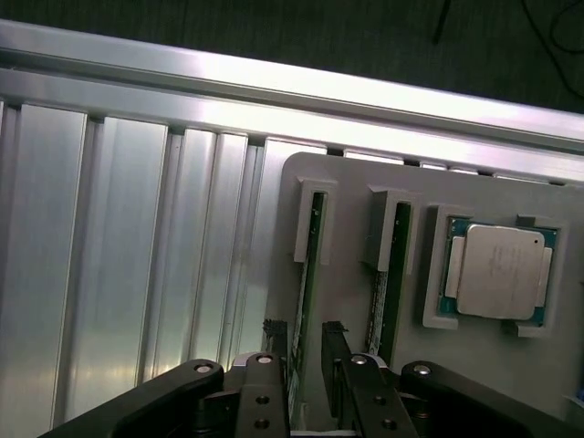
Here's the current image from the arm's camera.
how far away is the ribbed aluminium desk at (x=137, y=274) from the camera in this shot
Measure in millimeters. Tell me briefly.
182 millimetres from the camera.
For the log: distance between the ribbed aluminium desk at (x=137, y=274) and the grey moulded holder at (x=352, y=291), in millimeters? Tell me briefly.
~108 millimetres
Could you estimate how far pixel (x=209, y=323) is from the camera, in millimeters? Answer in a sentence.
The depth is 185 millimetres.
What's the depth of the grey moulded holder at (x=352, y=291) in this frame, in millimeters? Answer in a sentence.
The depth is 175 millimetres.
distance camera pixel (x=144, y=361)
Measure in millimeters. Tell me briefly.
About 185 millimetres.
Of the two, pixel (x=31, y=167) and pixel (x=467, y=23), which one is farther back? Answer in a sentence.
Pixel (x=467, y=23) is deeper.
